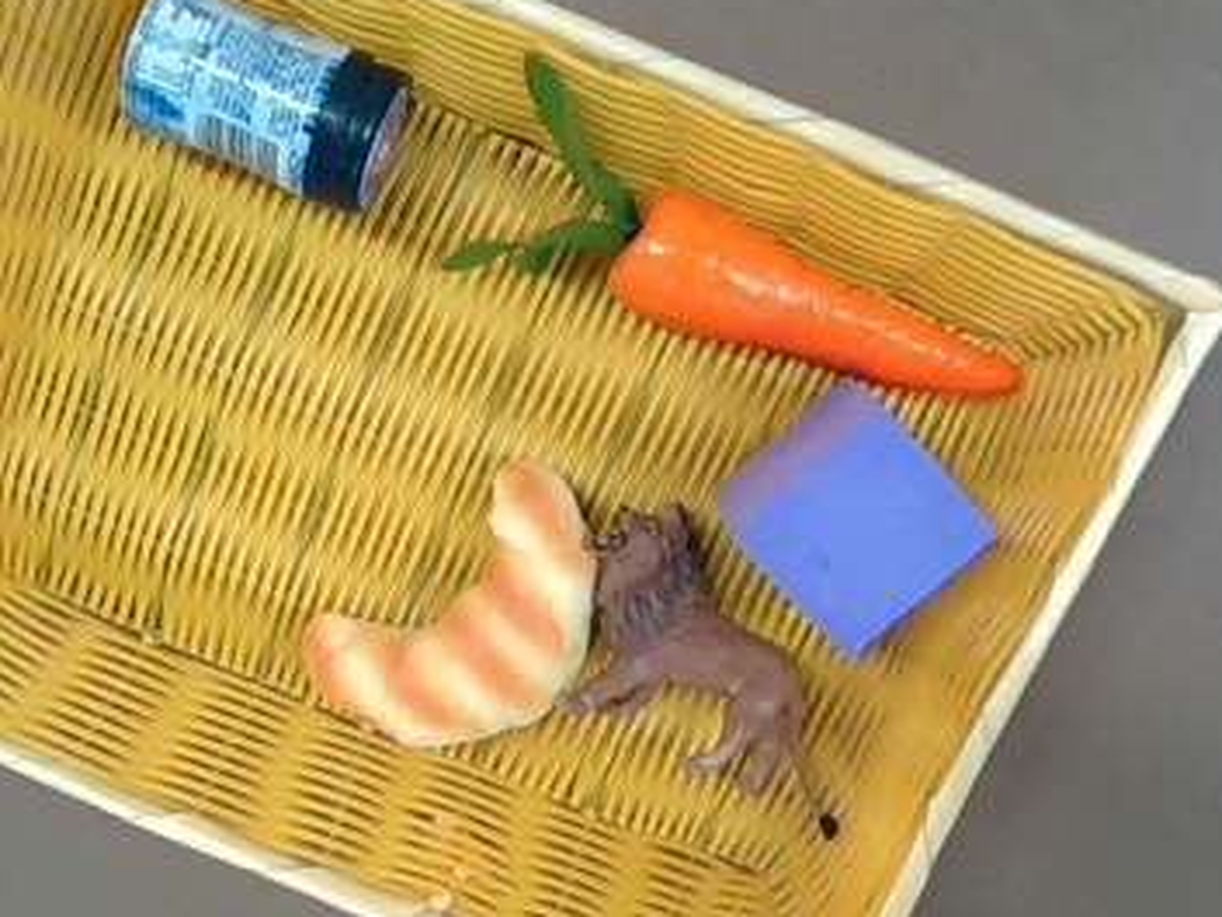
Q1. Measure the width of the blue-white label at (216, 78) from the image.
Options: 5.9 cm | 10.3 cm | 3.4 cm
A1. 5.9 cm

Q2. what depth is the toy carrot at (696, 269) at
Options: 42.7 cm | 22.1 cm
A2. 42.7 cm

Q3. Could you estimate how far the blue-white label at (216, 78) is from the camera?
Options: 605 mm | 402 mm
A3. 402 mm

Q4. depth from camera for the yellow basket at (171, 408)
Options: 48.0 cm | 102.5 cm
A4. 48.0 cm

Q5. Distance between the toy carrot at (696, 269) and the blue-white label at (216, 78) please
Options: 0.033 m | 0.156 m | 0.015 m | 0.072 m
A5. 0.156 m

